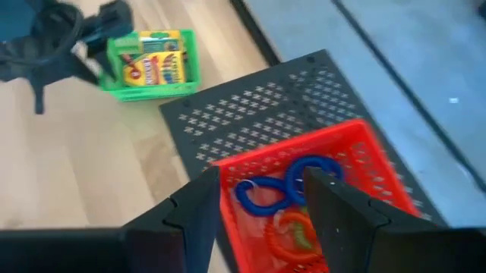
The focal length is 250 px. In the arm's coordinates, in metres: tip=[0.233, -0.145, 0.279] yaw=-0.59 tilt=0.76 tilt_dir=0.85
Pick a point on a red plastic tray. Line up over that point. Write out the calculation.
Red plastic tray: at (364, 152)
Where the gripper would land: (234, 209)
Gap right in the picture ≈ 0.121 m
Gap up in the picture ≈ 0.052 m
Picture right, in the arm's axes = (cos(yaw), sin(yaw)) = (cos(-0.59), sin(-0.59)) = (0.831, -0.556)
Picture up, in the arm's axes = (-sin(yaw), cos(yaw)) = (0.556, 0.831)
Move = gap right × picture right + gap up × picture up = 0.121 × (0.831, -0.556) + 0.052 × (0.556, 0.831) = (0.129, -0.024) m
Target = tip + move = (0.233, -0.145) + (0.129, -0.024) = (0.362, -0.169) m
Distance to move = √(0.129² + (-0.024)²) = 0.131 m
Already lined up (within 0.02 m)? 0.131 ≥ 0.02, so no
